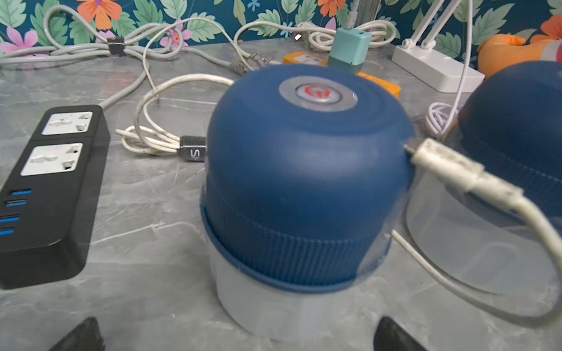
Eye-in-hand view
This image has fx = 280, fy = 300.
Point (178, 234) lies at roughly 0.188 meters from the camera.
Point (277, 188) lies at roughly 0.092 meters from the camera.
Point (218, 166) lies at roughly 0.103 meters from the camera.
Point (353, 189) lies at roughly 0.091 meters from the camera.
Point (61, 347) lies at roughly 0.070 meters from the camera.
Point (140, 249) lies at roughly 0.174 meters from the camera.
